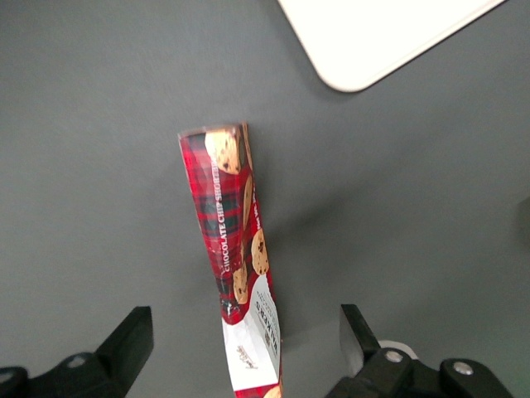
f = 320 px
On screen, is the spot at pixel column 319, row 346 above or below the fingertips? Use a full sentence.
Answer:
The spot at pixel column 319, row 346 appears below the fingertips in the picture.
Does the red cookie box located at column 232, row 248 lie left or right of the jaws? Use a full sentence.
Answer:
Relative to the end effector, the red cookie box located at column 232, row 248 falls on the left.
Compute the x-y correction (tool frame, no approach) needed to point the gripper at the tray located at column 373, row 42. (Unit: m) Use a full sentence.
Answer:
For a straight-on approach to the tray located at column 373, row 42, shift the end effector 0.109 meters right and 0.174 meters up.
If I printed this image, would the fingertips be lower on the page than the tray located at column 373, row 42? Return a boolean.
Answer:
True.
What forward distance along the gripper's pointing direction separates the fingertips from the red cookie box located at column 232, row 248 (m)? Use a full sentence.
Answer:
Along the gripper's pointing direction, the red cookie box located at column 232, row 248 lies ahead of the fingertips by 0.073 meters.
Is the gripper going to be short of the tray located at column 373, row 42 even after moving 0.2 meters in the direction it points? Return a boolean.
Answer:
False
